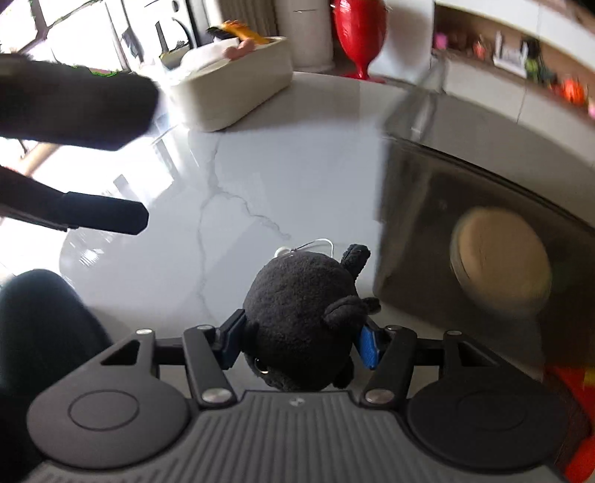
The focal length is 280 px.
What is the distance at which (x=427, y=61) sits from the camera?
1161mm

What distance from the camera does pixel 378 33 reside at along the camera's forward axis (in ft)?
3.29

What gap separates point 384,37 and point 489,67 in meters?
0.60

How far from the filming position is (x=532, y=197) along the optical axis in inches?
4.06

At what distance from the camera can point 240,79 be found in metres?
0.38

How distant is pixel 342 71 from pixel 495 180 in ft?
5.62

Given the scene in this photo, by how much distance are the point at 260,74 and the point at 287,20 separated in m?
1.40

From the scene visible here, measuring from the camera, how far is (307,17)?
3.973ft

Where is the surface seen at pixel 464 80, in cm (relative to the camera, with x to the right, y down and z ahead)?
(92.7, -95.4, 111.5)

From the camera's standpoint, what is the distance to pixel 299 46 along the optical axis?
138.1 centimetres

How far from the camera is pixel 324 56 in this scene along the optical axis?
4.789 ft

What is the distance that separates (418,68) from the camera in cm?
122.9

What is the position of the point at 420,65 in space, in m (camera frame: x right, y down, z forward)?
(0.697, -1.069, 1.207)

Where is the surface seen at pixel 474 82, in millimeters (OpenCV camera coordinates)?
(974, -937, 1085)

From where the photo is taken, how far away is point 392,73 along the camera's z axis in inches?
53.19
